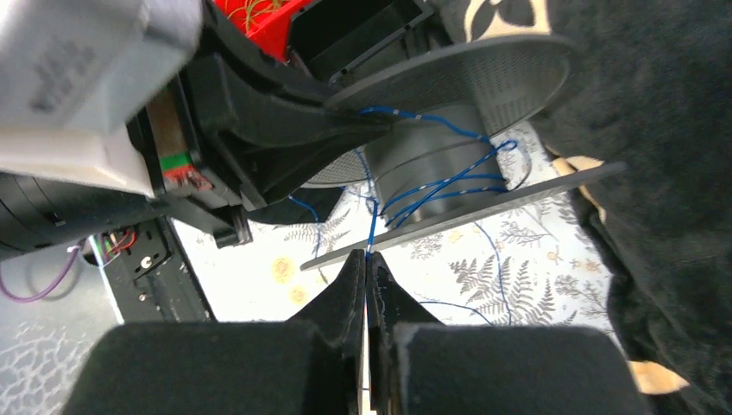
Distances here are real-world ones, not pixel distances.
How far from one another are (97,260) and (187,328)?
2.183ft

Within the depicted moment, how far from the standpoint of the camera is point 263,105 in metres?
0.129

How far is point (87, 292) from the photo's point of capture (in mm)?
555

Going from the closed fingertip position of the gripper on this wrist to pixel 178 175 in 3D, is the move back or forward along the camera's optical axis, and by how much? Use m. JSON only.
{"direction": "back", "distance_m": 0.048}

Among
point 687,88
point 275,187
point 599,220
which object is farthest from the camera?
point 599,220

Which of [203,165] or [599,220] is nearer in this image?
[203,165]

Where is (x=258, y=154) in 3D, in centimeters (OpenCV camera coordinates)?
(-4.9, -2.5, 16.4)

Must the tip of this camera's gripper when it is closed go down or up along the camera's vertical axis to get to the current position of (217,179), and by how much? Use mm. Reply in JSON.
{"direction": "up", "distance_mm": 28}

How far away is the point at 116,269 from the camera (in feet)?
1.804

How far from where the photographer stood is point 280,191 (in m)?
0.196

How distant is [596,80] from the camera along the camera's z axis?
0.974ft

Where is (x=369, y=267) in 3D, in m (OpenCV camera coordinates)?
(0.000, 0.018, 0.123)

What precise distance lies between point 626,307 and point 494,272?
0.133 m

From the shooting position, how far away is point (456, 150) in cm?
20.9

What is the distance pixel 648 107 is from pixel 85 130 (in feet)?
1.095

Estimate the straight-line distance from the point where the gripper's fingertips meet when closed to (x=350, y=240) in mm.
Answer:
331

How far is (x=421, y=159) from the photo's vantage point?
21.1 cm

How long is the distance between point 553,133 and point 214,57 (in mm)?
340

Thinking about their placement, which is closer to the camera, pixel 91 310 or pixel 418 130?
pixel 418 130

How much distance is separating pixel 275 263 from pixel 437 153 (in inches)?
13.60

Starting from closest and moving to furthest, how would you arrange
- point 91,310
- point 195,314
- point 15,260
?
point 195,314
point 91,310
point 15,260

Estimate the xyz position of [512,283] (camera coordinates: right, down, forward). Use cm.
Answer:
(16.3, 8.1, 42.5)

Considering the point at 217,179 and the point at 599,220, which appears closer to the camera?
the point at 217,179

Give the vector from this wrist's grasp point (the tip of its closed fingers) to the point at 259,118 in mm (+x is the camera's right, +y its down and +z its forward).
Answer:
(-36, -49, -26)

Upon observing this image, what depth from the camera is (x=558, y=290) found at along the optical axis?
1.354 feet

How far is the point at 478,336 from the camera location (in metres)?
0.033

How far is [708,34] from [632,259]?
19.1 centimetres
